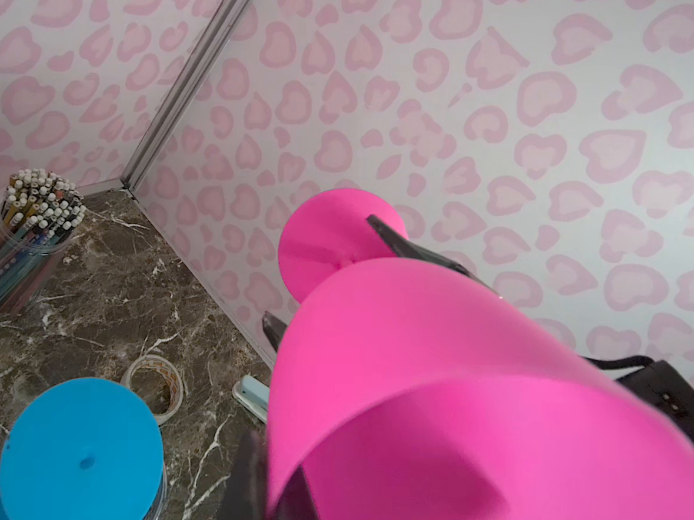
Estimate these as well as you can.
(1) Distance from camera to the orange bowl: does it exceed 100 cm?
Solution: not in frame
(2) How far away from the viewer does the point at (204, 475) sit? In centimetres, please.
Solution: 55.8 cm
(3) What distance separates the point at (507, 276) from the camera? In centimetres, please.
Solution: 71.7 cm
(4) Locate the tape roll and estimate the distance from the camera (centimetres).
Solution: (153, 383), 56.7 cm
